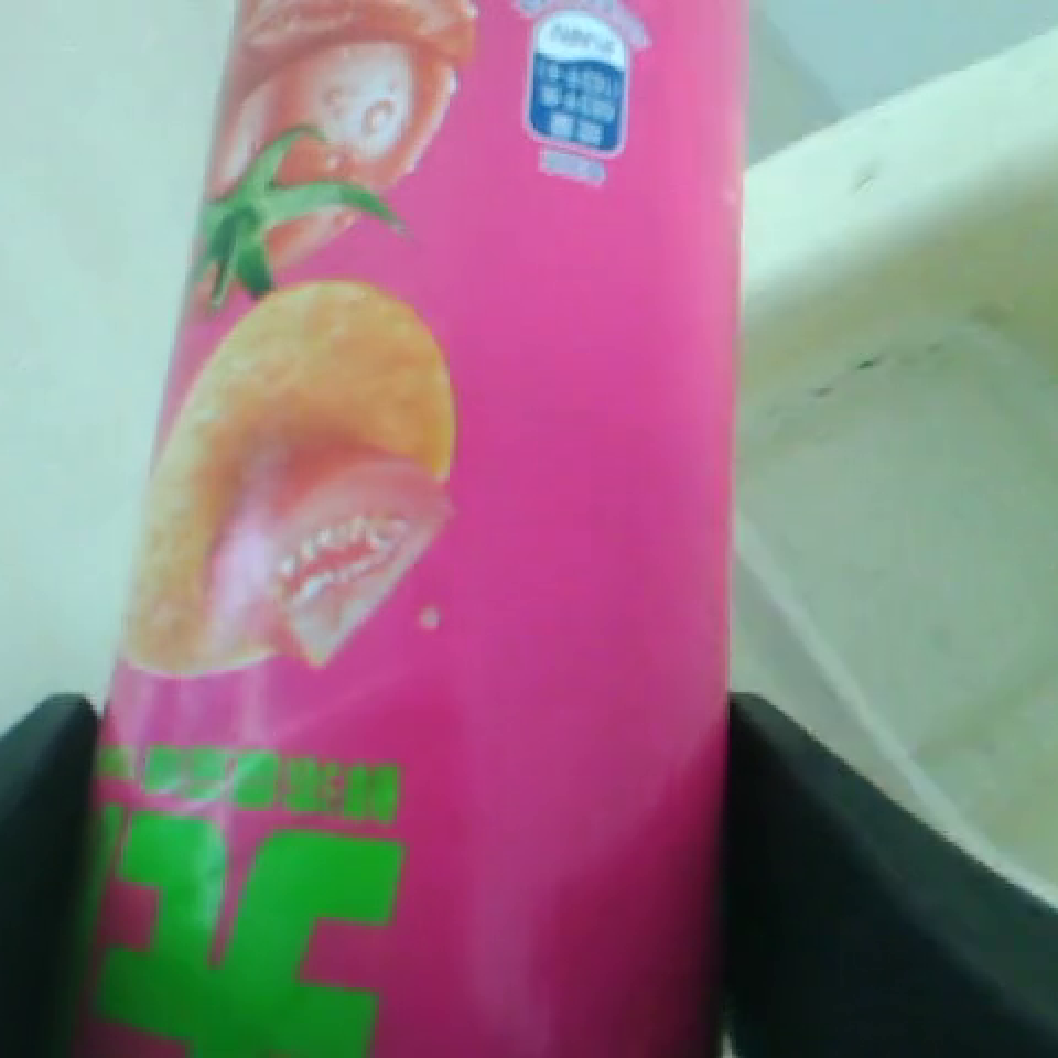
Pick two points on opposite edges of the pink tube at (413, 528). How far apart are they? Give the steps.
Actual span ≈ 5.5 cm
Edge pixels: (143, 522), (727, 537)
Span in pixels = sqrt((727 - 143)^2 + (537 - 522)^2) = 584 px
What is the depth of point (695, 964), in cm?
9.3
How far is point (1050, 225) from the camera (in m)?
0.364
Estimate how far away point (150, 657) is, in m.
0.094
